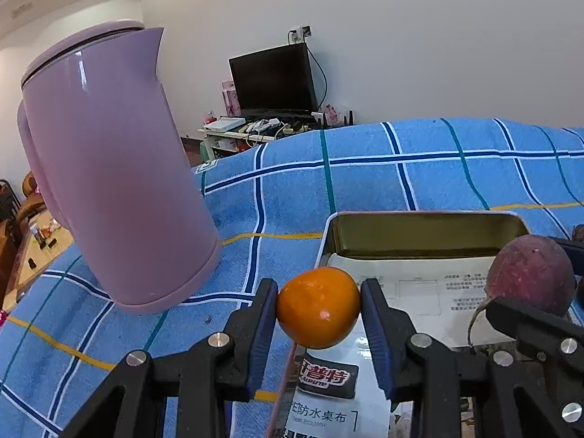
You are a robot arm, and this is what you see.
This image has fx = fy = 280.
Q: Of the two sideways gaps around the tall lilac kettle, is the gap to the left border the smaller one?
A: yes
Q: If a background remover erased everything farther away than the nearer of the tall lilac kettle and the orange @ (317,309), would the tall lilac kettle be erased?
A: yes
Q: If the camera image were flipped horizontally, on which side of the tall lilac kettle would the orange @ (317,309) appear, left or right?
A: left
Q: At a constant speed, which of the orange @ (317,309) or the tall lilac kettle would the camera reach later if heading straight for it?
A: the tall lilac kettle
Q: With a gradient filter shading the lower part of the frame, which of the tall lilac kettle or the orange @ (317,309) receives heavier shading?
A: the orange
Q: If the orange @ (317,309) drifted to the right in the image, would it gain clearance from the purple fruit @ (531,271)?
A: no
